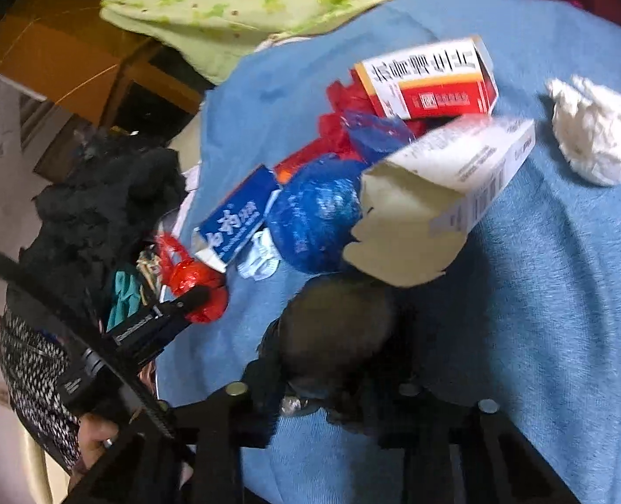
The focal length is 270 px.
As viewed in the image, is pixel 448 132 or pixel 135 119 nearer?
pixel 448 132

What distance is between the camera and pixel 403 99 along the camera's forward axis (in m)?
0.136

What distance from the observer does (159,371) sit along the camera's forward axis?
13.59 inches

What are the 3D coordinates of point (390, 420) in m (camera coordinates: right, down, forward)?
(0.023, 0.048, 0.063)

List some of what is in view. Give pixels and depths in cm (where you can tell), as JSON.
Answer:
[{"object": "torn white box", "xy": [437, 195], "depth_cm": 6.7}, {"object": "dark crumpled wad", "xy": [336, 344], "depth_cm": 9.2}, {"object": "red-and-white box", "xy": [433, 81], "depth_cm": 11.5}, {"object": "blue box", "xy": [236, 221], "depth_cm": 21.4}, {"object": "blue foil ball", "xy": [315, 217], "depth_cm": 11.6}, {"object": "wooden cabinet", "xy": [74, 59]}]

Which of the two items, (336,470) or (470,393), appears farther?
(336,470)

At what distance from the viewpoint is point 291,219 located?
0.403 ft

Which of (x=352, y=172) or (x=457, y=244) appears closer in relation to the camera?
(x=457, y=244)

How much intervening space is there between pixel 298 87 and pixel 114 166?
59.7cm

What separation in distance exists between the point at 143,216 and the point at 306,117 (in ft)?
1.602

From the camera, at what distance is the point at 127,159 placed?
627mm

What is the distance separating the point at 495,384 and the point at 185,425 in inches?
4.59

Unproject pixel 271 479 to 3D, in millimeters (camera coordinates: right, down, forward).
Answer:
(-29, 157, 135)

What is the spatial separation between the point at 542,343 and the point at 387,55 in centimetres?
16.5

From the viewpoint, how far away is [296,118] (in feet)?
1.049

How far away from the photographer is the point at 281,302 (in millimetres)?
199

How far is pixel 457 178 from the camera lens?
0.066 m

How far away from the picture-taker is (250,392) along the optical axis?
0.078 metres
